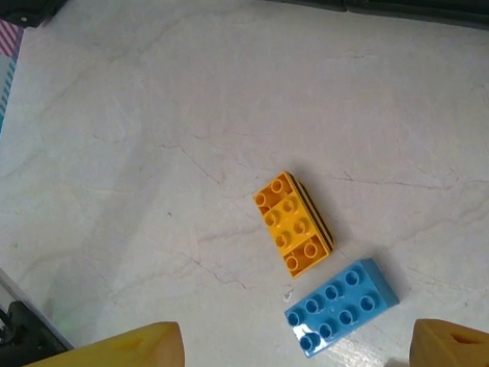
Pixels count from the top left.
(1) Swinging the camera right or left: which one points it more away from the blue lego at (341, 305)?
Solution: left
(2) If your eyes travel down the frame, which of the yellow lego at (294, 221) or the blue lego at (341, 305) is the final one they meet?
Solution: the blue lego
